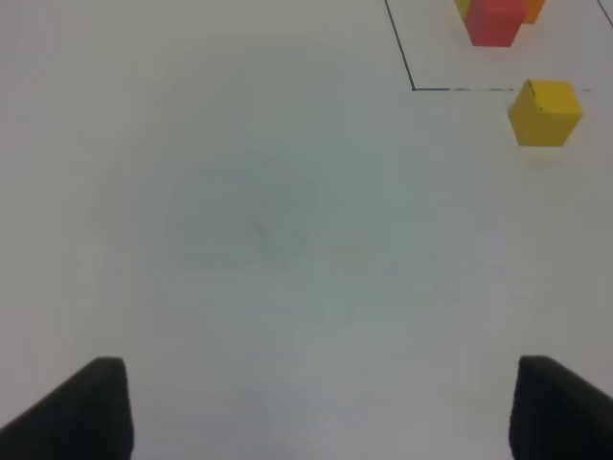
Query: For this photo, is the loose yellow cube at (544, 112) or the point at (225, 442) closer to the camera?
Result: the point at (225, 442)
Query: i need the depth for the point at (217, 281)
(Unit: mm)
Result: around 392 millimeters
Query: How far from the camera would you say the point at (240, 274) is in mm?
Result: around 397 millimeters
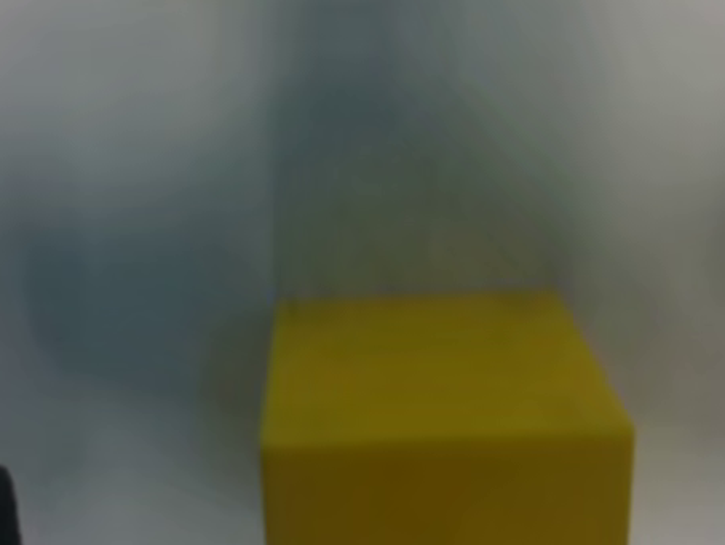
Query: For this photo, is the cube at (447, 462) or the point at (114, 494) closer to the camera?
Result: the cube at (447, 462)
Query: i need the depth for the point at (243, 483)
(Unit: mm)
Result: around 154 millimeters
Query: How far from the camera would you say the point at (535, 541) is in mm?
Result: around 107 millimeters
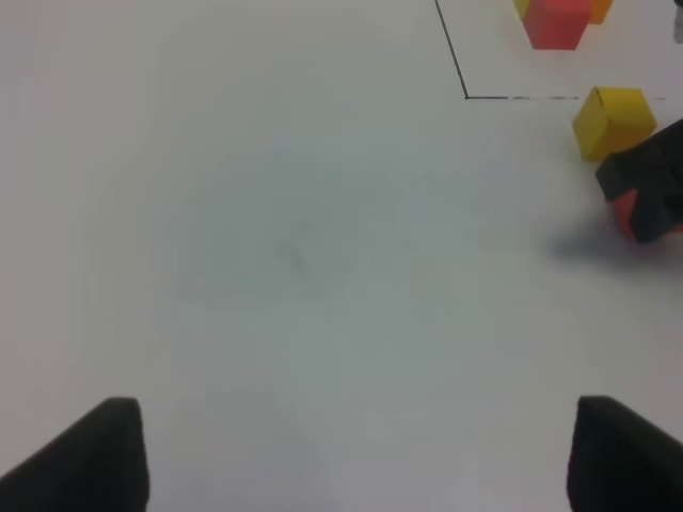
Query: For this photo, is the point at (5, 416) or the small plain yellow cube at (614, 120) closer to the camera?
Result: the point at (5, 416)
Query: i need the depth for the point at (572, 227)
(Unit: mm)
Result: around 457 millimeters
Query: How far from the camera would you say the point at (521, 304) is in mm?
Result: around 416 millimeters
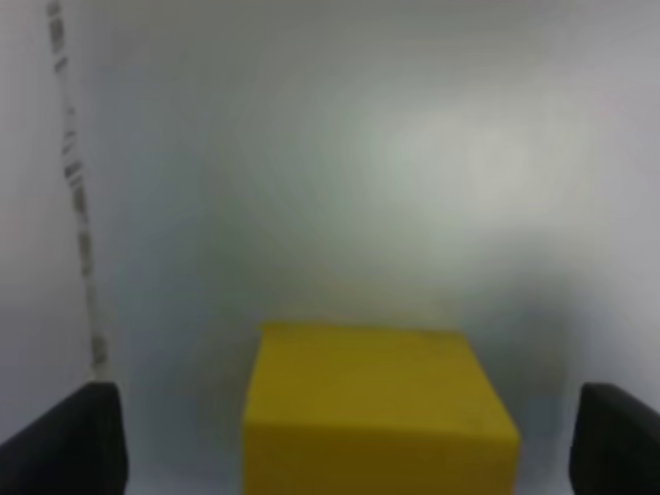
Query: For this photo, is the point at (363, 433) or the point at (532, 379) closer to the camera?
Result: the point at (363, 433)
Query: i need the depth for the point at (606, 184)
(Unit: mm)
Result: around 128 millimeters
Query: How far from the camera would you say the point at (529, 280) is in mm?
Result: around 133 millimeters
